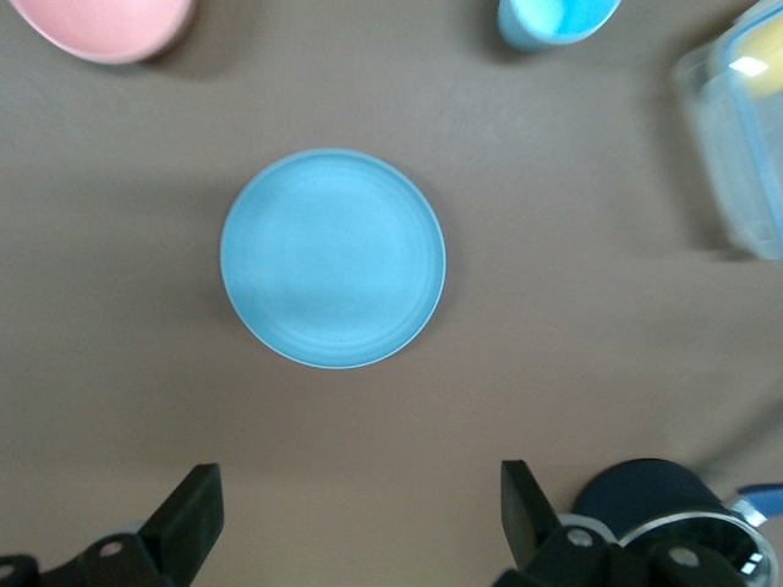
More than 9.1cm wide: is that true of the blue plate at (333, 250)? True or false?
true
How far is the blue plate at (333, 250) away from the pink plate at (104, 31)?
Just about 24.9cm.
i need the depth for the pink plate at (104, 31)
Approximately 37.0cm.
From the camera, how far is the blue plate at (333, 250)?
43.6cm.
